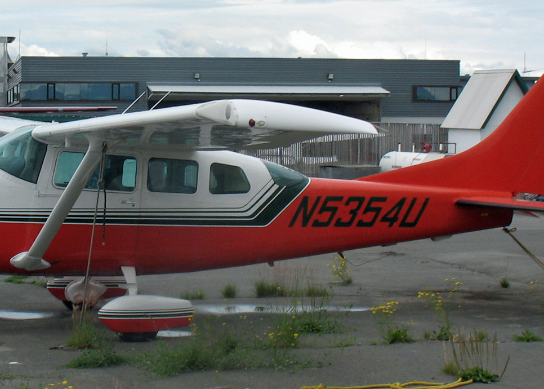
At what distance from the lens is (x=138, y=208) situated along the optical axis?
858cm

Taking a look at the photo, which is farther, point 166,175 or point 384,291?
point 384,291

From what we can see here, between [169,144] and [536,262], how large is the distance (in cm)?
642

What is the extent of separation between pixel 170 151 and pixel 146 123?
1.77 metres

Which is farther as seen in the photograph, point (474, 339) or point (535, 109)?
point (535, 109)

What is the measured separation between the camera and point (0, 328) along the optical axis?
8301 millimetres

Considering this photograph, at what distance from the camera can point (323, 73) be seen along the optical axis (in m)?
57.3

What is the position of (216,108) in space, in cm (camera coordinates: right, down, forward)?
(-40, -62, 569)

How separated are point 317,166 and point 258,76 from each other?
83.9 feet

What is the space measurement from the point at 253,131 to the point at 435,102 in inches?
2141

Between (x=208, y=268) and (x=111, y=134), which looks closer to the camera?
(x=111, y=134)

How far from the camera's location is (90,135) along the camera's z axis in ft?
24.6

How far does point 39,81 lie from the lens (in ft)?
169

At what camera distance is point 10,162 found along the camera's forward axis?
8.32 meters

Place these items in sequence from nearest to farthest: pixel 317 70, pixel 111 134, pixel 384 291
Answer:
1. pixel 111 134
2. pixel 384 291
3. pixel 317 70

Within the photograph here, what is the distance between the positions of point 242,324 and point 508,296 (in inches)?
155

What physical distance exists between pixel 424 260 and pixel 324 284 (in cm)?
317

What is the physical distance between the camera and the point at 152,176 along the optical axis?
8648mm

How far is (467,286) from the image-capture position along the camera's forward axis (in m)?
11.5

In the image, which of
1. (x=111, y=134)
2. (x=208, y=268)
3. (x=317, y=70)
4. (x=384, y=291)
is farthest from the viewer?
(x=317, y=70)

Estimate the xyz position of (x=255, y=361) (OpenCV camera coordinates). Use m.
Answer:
(-0.15, 1.47, 6.86)

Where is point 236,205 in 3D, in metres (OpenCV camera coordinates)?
(-0.41, 0.13, 8.97)

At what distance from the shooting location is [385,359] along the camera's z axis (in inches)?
281
